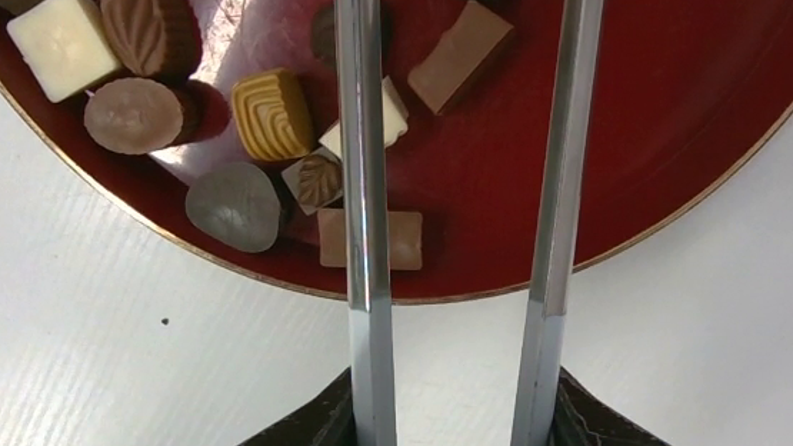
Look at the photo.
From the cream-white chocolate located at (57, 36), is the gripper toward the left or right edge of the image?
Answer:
right
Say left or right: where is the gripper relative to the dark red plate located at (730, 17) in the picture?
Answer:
left
